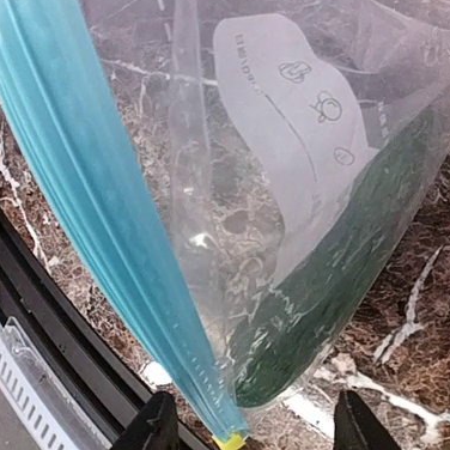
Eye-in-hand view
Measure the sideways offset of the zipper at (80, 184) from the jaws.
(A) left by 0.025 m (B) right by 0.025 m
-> (A) left by 0.025 m
